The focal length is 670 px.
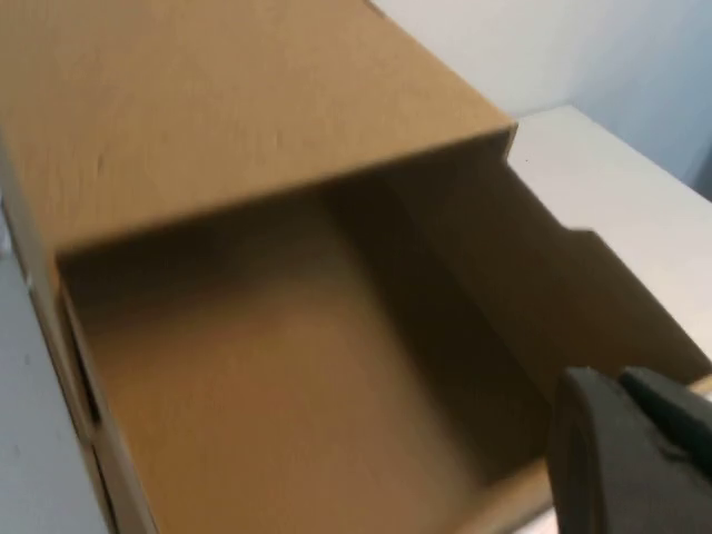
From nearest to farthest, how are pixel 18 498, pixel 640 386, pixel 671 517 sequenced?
pixel 671 517, pixel 640 386, pixel 18 498

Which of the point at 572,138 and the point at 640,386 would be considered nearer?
the point at 640,386

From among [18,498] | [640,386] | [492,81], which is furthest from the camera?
[492,81]

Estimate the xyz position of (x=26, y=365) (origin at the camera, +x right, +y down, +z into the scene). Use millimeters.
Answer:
(-291, 81, 599)

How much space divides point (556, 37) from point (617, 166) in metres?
0.18

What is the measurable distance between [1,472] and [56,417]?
57mm

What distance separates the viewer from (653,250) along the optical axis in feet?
2.55

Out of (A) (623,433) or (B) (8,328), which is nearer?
(A) (623,433)

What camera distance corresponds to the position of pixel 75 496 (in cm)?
52.0

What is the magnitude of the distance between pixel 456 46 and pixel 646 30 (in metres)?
0.29

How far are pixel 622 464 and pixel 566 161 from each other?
0.86 metres

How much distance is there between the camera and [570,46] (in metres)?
0.87

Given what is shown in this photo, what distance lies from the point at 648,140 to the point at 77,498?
94.1cm

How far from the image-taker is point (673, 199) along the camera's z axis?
85.3 centimetres

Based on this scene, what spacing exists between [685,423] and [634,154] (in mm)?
905

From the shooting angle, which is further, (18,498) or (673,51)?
(673,51)

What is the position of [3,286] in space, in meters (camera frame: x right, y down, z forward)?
(-0.342, 0.012, 0.659)

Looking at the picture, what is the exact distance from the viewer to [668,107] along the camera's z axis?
1027 mm

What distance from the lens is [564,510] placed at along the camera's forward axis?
0.11 metres

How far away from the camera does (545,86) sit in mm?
909

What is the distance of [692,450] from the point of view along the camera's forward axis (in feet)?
0.29

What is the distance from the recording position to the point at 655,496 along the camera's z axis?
0.08 meters

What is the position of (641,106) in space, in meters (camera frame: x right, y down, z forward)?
(0.417, -0.247, 1.006)
